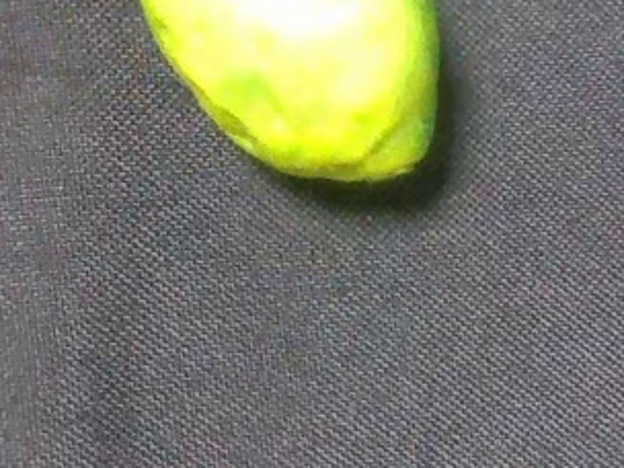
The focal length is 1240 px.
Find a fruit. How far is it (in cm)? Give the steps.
Pixel: (290, 11)
Edges: (144, 15), (436, 15)
Apparent size = 436 - 144 = 292 px
Real size ≈ 6.5 cm
Depth = focal length * real size / apparent size = 1240 * 6.5 / 292 = 27.6 cm
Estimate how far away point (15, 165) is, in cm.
31.5
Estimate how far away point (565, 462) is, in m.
0.33
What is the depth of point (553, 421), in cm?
33.3
